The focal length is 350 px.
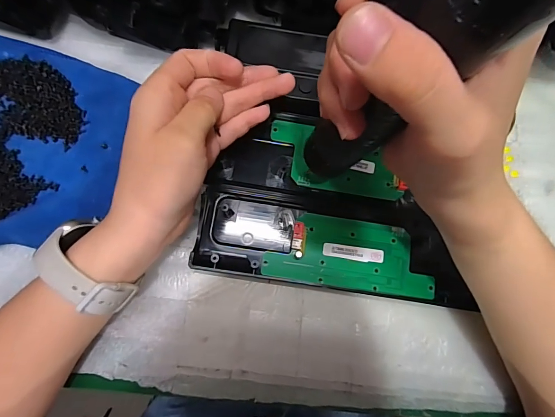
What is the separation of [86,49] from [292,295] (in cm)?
28.2

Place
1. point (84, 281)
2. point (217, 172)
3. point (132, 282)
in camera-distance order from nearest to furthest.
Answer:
point (84, 281), point (132, 282), point (217, 172)

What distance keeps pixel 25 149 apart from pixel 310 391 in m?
0.302

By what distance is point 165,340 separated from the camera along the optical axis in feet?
0.866

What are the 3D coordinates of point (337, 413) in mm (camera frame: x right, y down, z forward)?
(72, 246, 413)

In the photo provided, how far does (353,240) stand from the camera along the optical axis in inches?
11.05

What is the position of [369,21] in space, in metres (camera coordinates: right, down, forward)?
(0.026, -0.054, 0.100)

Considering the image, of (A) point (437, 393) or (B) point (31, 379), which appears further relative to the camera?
(A) point (437, 393)

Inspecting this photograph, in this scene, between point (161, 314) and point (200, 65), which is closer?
point (200, 65)

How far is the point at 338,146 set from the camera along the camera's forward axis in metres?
0.227

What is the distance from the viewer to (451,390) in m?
0.276

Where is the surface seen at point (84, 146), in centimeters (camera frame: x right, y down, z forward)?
(-16.0, -5.1, 28.6)

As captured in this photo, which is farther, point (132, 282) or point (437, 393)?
point (437, 393)

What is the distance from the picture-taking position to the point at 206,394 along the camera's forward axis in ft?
0.873

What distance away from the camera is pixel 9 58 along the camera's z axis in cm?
29.1

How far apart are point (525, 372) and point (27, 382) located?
308mm

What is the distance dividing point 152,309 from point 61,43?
0.248 m

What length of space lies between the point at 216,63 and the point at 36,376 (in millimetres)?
224

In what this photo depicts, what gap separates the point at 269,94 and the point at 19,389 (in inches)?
9.60

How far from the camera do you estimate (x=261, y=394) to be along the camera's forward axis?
269 millimetres

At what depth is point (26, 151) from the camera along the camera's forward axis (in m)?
0.283

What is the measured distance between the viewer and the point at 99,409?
3.134 feet

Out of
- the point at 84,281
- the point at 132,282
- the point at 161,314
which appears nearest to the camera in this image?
the point at 84,281
